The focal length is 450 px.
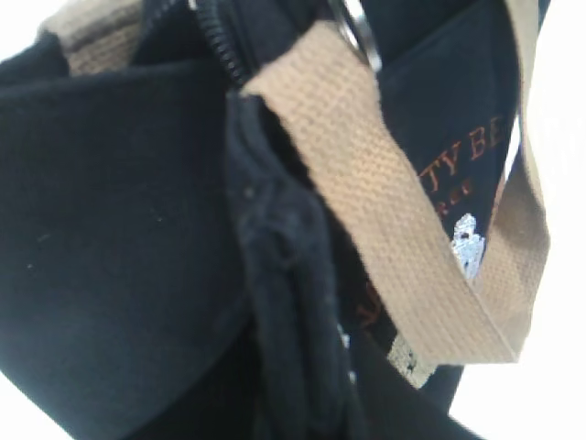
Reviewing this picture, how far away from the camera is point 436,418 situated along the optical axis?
6.7 cm

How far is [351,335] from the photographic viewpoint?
9.4 cm

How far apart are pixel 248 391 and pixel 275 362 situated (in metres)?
0.010

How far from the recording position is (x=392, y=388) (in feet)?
0.248

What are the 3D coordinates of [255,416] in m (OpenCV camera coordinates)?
(-0.006, 0.031, 0.067)

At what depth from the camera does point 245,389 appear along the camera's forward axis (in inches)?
2.95

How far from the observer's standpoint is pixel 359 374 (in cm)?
8.0

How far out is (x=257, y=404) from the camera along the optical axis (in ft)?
0.230

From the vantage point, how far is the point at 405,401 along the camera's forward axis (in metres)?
0.071

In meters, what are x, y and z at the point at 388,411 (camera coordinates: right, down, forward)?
(0.014, 0.031, 0.069)

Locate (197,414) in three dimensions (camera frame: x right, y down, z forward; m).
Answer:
(-0.015, 0.031, 0.067)

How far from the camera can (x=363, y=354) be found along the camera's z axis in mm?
87

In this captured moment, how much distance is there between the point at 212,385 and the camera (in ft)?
0.249
